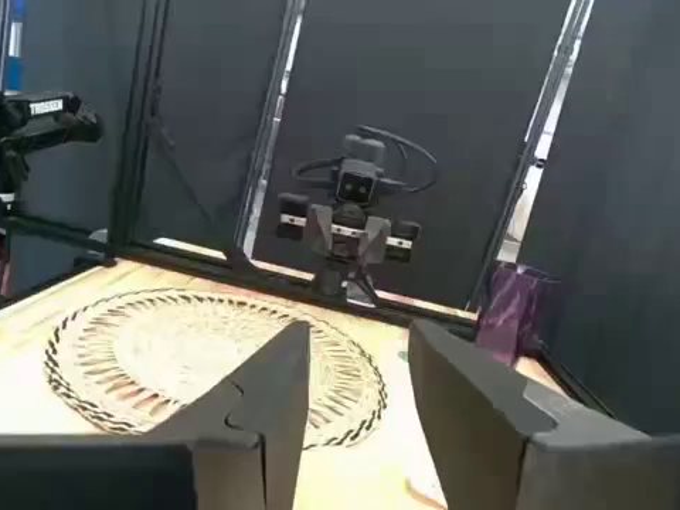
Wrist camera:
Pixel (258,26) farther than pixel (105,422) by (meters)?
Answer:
Roughly 1.02 m farther from the camera.
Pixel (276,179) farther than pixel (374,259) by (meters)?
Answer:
Roughly 0.92 m farther from the camera.
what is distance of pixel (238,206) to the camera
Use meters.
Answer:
Looks like 1.52 m.
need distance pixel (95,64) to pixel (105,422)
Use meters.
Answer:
Estimated: 1.34 m.
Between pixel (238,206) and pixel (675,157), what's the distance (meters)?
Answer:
Somewhere around 1.38 m.
